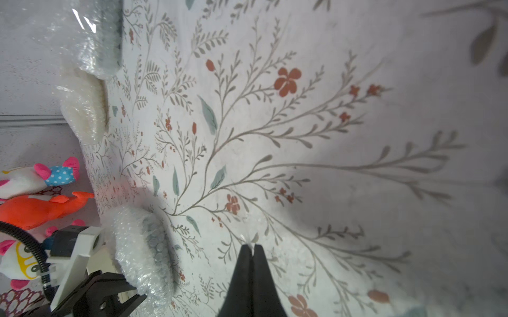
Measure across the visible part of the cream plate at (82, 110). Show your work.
Physical size ~ 8.5 cm
Opposite edges: (60, 109), (106, 100)
Size in the image = sqrt((106 - 60)**2 + (109 - 100)**2) = 47 px
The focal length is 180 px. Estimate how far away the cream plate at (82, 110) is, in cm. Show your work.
Depth = focal length * physical size / size in the image = 180 * 8.5 / 47 = 32.6 cm
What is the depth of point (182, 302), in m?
0.248
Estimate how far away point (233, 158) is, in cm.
12.8
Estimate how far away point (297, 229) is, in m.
0.103
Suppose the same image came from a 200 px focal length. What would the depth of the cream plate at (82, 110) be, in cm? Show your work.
Depth = focal length * physical size / size in the image = 200 * 8.5 / 47 = 36.2 cm
